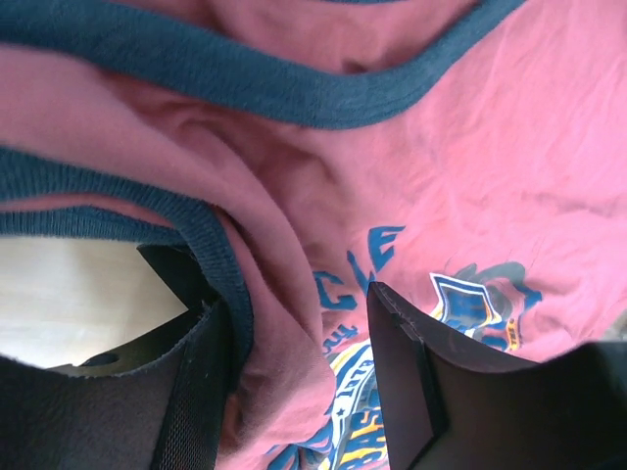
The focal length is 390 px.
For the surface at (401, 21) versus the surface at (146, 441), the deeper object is the surface at (401, 21).
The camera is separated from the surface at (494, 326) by 0.264 meters.
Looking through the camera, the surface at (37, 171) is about 0.083 meters away.
